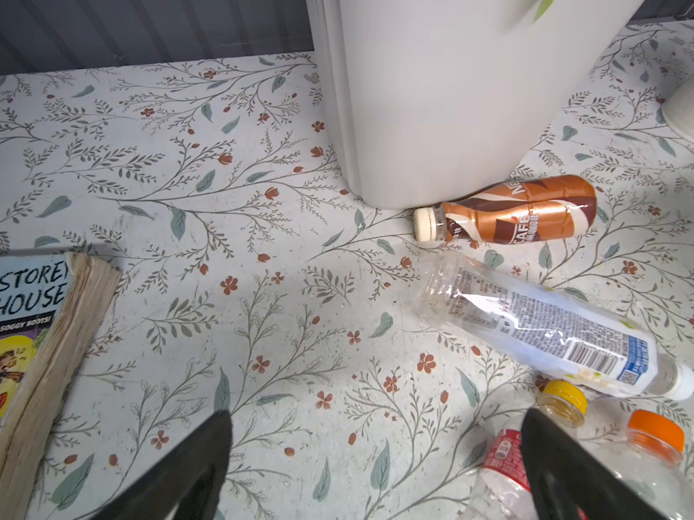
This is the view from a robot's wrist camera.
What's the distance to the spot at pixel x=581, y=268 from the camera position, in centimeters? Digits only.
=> 28.5
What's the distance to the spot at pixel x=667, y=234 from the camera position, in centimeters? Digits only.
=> 29.6
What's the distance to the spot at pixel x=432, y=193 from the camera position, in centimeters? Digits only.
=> 28.1
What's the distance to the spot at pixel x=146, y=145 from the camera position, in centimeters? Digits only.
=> 37.0
